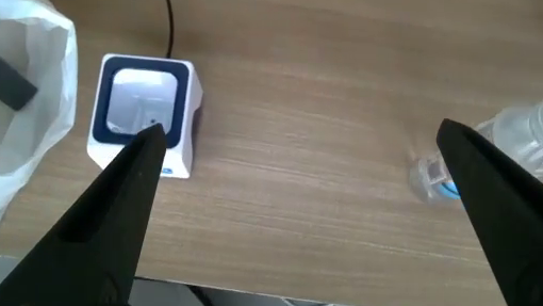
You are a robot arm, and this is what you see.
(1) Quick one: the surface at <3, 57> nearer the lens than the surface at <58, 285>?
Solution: no
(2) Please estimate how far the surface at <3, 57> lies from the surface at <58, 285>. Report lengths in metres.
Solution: 0.465
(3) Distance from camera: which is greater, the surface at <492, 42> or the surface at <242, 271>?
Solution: surface at <492, 42>
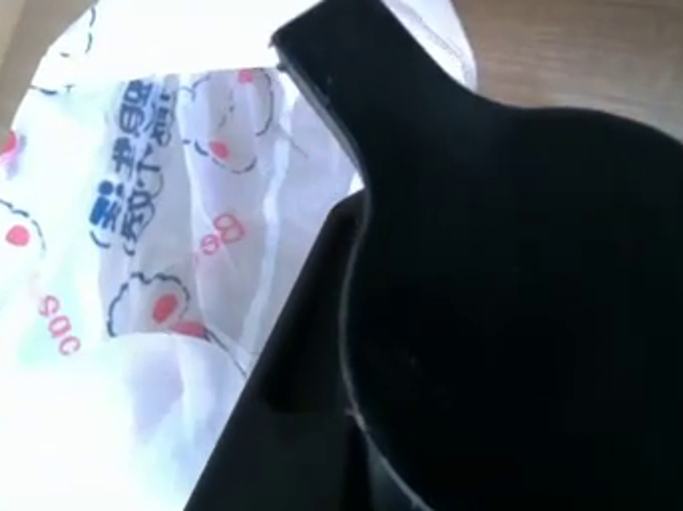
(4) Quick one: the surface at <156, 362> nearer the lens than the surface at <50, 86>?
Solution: yes
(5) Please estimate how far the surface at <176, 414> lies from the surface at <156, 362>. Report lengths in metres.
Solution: 0.027
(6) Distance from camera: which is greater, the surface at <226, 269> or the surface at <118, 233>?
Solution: surface at <118, 233>
